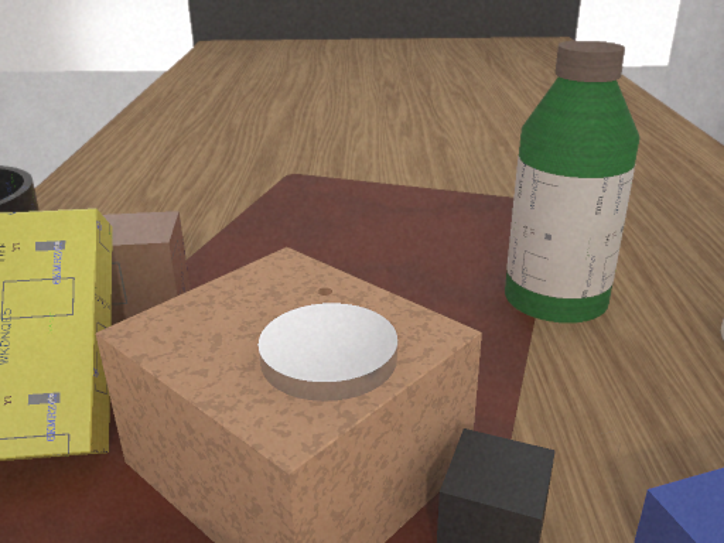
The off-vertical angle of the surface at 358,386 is 1 degree.
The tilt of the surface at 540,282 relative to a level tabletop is 90 degrees.
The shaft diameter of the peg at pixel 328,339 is 1.8 in.
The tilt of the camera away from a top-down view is 61 degrees.
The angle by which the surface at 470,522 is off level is 90 degrees.
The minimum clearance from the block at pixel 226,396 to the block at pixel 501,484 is 0.2 in.
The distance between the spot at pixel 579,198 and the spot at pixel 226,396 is 7.8 in.
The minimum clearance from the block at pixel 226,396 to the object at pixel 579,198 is 4.3 in.
